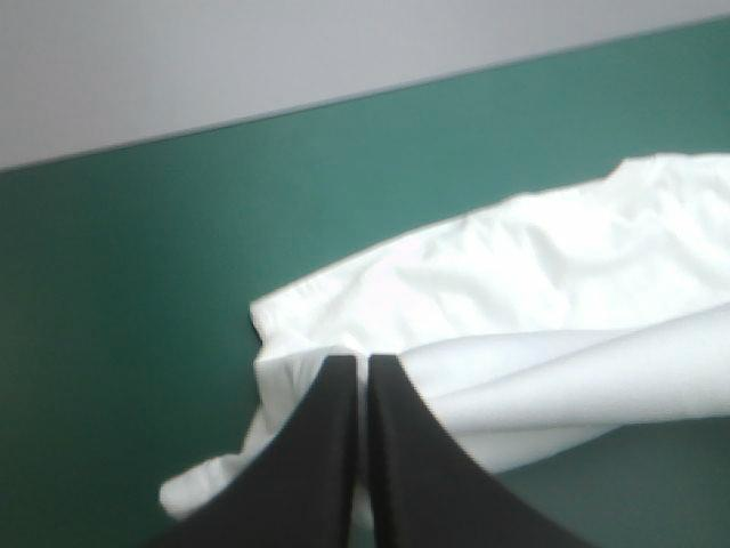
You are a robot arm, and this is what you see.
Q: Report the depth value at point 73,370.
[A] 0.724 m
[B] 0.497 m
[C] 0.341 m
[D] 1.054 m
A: [C] 0.341 m
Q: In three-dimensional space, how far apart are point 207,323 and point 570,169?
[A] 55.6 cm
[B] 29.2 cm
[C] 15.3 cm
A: [B] 29.2 cm
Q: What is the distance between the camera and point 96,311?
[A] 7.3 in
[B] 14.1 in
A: [B] 14.1 in
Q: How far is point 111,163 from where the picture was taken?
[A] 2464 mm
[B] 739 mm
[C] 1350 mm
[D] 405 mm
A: [D] 405 mm
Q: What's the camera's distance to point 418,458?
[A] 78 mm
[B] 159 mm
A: [A] 78 mm
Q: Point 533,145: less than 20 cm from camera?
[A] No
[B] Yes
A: [A] No
